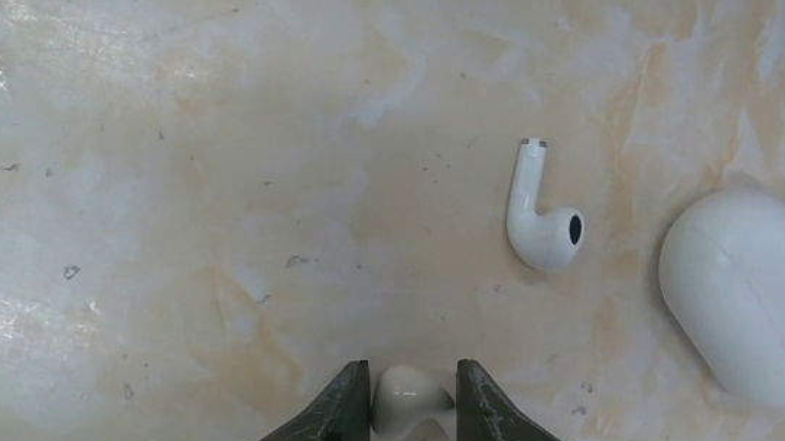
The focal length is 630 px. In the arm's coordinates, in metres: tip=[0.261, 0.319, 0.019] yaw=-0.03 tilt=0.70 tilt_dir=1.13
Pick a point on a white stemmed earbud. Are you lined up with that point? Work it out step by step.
White stemmed earbud: at (413, 401)
Spot straight below the gripper: (407, 371)
Error right in the image: about 0.000 m
Error up in the image: about -0.007 m
Image right, in the arm's axes = (cos(yaw), sin(yaw)) = (cos(-0.03), sin(-0.03)) = (1.000, -0.030)
Image up, in the arm's axes = (-sin(yaw), cos(yaw)) = (0.030, 1.000)
Move = error right * image right + error up * image up = 0.000 * (1.000, -0.030) + (-0.007) * (0.030, 1.000) = (0.000, -0.007) m
New position = tip + move = (0.261, 0.319) + (0.000, -0.007) = (0.261, 0.312) m
Length of the move = sqrt(0.000^2 + (-0.007)^2) = 0.007 m
Lined up (within 0.02 m)? 0.007 < 0.02, so yes
